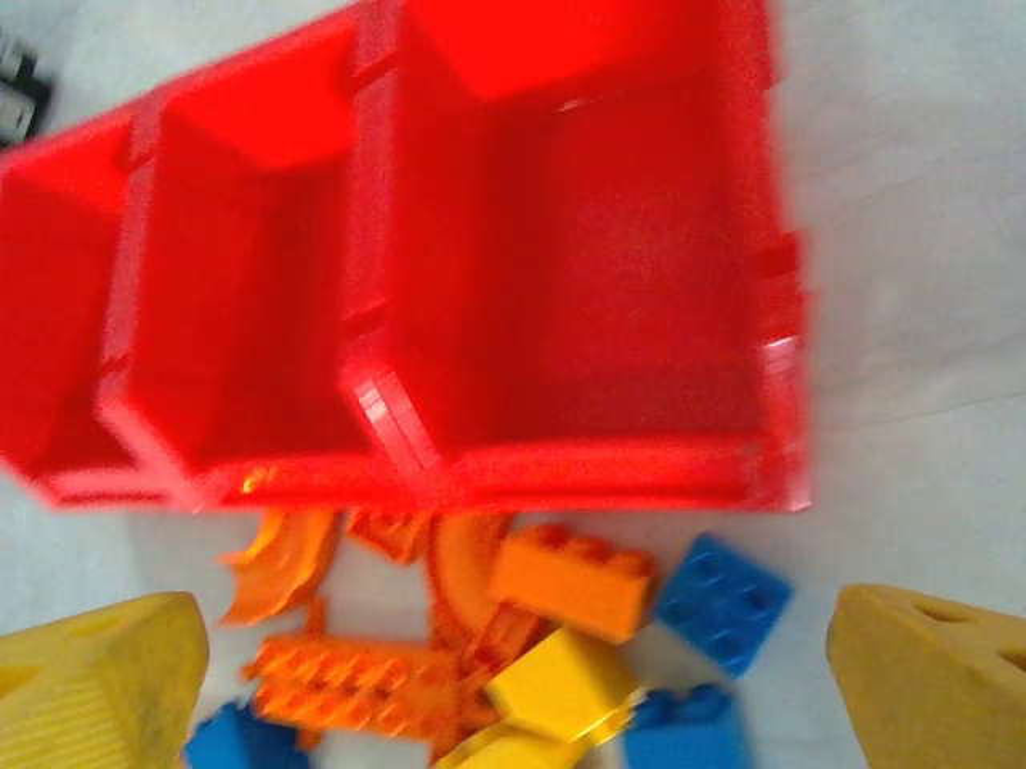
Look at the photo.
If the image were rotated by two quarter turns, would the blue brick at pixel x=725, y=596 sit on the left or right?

left

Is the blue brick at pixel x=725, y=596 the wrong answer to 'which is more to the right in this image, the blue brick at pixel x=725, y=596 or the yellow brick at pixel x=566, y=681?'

no

